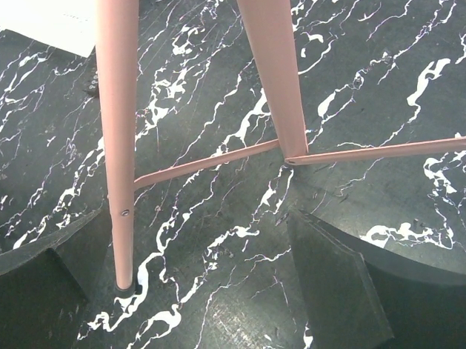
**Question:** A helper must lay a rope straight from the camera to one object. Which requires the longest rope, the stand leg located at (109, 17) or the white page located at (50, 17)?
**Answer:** the white page

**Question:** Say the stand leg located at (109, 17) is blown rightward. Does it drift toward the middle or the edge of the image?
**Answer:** the middle

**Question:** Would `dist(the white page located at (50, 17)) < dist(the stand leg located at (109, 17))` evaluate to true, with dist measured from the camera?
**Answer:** no

